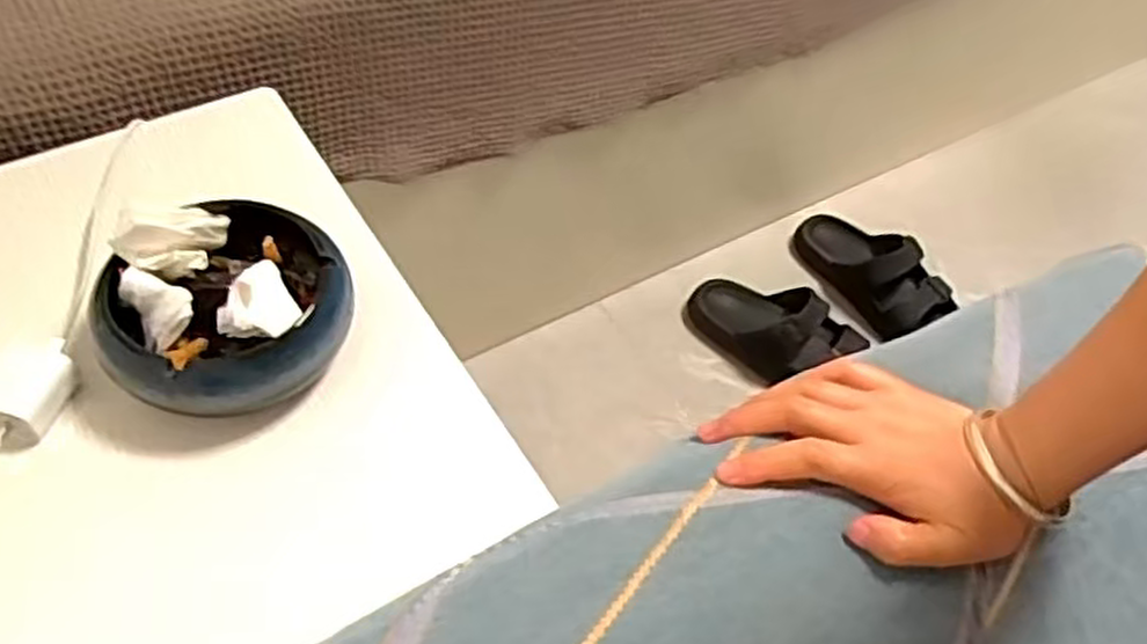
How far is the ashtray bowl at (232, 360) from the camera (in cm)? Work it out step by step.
Edges: (88, 307), (354, 307)
Actual size ≈ 14.9 cm
Apparent size = 354 − 88 = 266 px
Focal length ≈ 900 px
Distance = focal length × actual size / apparent size = 900 × 14.9 / 266 = 50.4 cm
